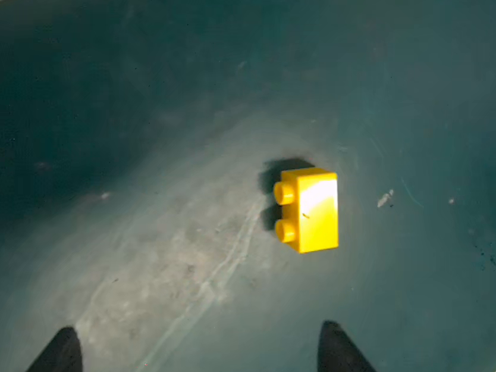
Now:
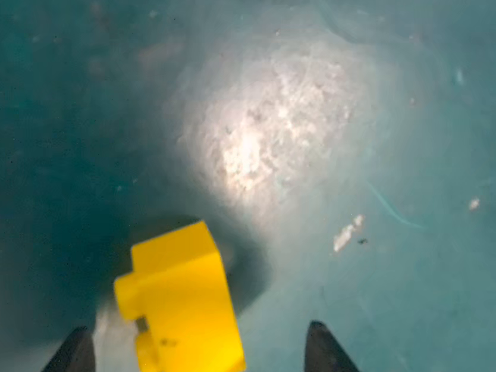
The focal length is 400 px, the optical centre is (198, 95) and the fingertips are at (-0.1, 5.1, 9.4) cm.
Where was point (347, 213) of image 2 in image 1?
[386, 186]
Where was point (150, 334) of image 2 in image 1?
[296, 211]
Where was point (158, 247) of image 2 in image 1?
[299, 171]
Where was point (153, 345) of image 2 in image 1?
[297, 216]
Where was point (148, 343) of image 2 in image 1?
[293, 216]
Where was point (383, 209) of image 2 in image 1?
[404, 189]
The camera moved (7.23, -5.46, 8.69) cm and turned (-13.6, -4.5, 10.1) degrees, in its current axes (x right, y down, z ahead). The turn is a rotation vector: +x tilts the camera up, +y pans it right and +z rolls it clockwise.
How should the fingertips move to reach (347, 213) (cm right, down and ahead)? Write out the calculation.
In image 1: (386, 186)
Lens distortion: small
Corrected for the turn = (386, 186) rotated by (13.6, 4.5, -10.1) degrees = (428, 54)
Disparity in y = 54 − 213 = -159 px
Pixels from centre = 54 − 95 = -41 px
Depth = (focal length × move down − pixels from centre × move ahead) / disparity = (400 × (-5.46) − (-41) × 8.69) / (-159) = (-2184 − (-356.29)) / (-159) = -1827.71 / (-159) = 11.5 cm
Right of the camera ≈ 4.3 cm
Down from the camera ≈ 3.1 cm
Offset = (right, down, depth) − fingertips = (4.3, 3.1, 11.5) − (-0.1, 5.1, 9.4) = (4.4, -2.0, 2.1) cm
Would the fingertips close on that exact spot? no
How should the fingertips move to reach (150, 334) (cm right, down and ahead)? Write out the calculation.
In image 1: (296, 211)
Lens distortion: small
Corrected for the turn = (296, 211) rotated by (13.6, 4.5, -10.1) degrees = (337, 94)
Disparity in y = 94 − 334 = -240 px
Pixels from centre = 94 − 95 = -1 px
Depth = (focal length × move down − pixels from centre × move ahead) / disparity = (400 × (-5.46) − (-1) × 8.69) / (-240) = (-2184 − (-8.69)) / (-240) = -2175.31 / (-240) = 9.1 cm
Right of the camera ≈ -1.1 cm
Down from the camera ≈ 5.0 cm
Offset = (right, down, depth) − fingertips = (-1.1, 5.0, 9.1) − (-0.1, 5.1, 9.4) = (-1.0, -0.1, -0.3) cm
Would the fingertips close on that exact spot? yes
